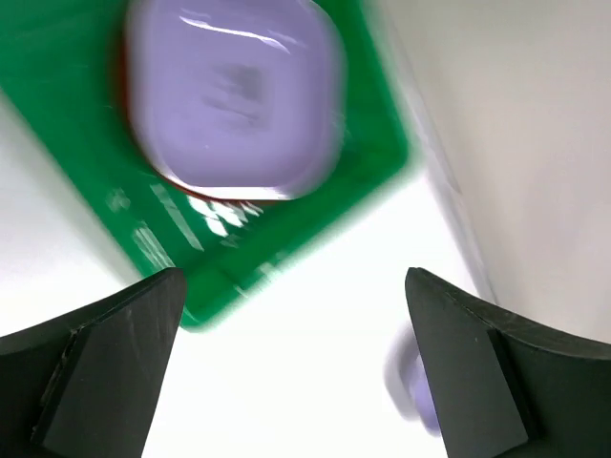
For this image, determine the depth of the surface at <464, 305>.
3.9in
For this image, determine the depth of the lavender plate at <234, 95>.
11.5in
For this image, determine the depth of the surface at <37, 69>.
9.3in
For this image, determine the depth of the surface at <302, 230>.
11.8in
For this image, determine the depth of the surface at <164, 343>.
5.1in
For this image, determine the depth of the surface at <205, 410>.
13.5in
